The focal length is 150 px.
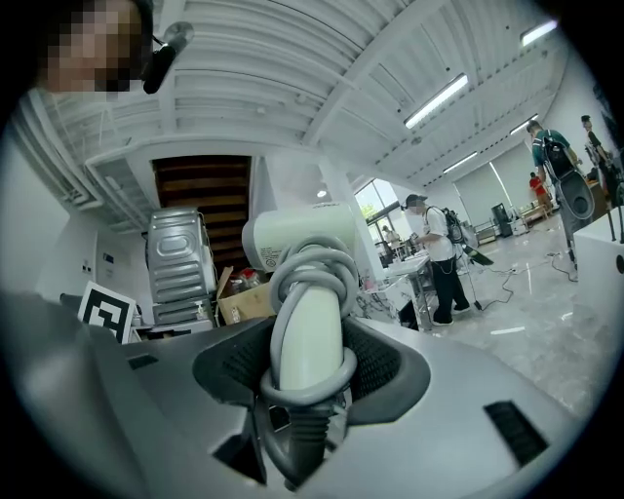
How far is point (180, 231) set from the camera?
1042mm

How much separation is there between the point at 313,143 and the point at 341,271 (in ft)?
7.269

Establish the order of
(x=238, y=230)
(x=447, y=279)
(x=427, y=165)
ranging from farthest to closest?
(x=427, y=165) → (x=238, y=230) → (x=447, y=279)

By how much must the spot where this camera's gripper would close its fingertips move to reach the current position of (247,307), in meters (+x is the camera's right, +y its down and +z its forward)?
(-0.443, 0.370, 0.825)

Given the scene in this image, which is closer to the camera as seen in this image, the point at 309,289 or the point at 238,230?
the point at 309,289

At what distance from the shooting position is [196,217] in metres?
1.145

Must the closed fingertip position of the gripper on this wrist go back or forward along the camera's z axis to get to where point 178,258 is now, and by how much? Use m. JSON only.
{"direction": "forward", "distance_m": 0.878}

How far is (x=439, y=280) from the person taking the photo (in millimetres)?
1330

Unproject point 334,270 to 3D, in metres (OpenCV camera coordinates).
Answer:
(0.015, 0.016, 0.097)

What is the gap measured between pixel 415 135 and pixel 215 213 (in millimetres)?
3826

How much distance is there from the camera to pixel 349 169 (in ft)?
7.710

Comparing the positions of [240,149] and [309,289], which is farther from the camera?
[240,149]

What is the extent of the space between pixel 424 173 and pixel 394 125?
2.714 meters

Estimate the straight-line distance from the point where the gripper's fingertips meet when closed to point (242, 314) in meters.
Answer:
1.018

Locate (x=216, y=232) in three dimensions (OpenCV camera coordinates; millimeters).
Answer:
(-1569, -234, 2182)

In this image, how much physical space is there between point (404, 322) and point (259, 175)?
2404mm

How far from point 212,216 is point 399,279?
100.38 inches

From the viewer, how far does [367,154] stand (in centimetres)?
251.8

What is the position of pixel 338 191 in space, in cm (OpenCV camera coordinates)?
(36.0, -74.4, 190.1)

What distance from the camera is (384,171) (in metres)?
3.023

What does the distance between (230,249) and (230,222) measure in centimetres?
55.4

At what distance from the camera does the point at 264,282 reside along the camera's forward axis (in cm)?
131.4

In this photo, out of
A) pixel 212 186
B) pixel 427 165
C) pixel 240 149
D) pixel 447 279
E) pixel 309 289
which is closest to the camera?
pixel 309 289

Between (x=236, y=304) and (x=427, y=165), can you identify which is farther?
(x=427, y=165)

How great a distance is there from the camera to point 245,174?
188.3 cm

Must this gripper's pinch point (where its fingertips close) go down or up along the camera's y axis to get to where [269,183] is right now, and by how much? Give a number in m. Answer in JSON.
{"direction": "up", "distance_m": 0.807}

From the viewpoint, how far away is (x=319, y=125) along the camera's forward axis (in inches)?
59.98
